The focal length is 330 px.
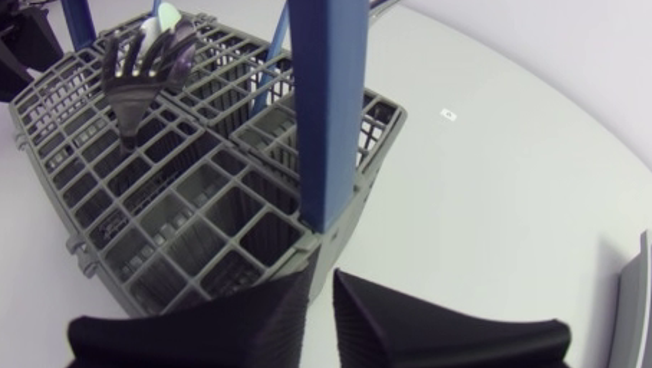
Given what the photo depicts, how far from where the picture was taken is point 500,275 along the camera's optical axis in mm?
239

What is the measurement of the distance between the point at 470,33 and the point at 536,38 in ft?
0.417

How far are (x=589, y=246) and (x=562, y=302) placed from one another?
9.2 centimetres

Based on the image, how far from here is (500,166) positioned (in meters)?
0.315

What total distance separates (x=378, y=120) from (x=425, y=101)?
235mm

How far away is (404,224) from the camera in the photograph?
259 mm

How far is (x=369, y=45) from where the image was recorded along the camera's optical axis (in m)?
0.428

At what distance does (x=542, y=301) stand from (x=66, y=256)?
15.99 inches

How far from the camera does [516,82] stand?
43.5 cm

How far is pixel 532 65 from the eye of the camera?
0.477 metres

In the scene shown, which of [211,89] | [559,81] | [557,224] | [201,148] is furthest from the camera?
[559,81]

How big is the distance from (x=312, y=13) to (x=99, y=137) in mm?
121

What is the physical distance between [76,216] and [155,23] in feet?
0.404

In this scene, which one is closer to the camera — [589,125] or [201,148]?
[201,148]

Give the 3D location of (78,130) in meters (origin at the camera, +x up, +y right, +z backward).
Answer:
(0.027, -0.120, -0.124)

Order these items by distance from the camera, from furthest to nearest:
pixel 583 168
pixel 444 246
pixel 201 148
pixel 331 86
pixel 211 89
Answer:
1. pixel 583 168
2. pixel 444 246
3. pixel 211 89
4. pixel 201 148
5. pixel 331 86

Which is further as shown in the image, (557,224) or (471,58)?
(471,58)

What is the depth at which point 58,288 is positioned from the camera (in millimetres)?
186

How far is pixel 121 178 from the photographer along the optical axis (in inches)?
4.42

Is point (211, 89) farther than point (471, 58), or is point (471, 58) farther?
point (471, 58)

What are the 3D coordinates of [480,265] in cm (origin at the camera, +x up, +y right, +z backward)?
(-6.7, 12.8, -24.3)

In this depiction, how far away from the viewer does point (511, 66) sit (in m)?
0.465

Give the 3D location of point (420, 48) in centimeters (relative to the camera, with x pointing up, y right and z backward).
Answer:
(20.3, 14.0, -44.4)
